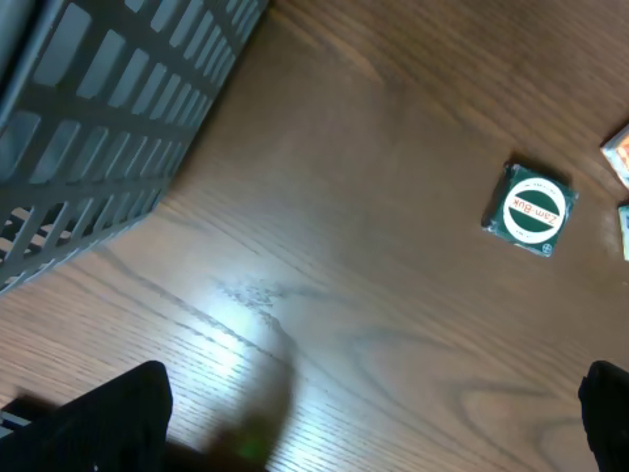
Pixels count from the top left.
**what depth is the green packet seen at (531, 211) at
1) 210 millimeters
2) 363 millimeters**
2)

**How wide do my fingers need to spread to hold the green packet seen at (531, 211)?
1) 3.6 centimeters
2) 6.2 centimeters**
2)

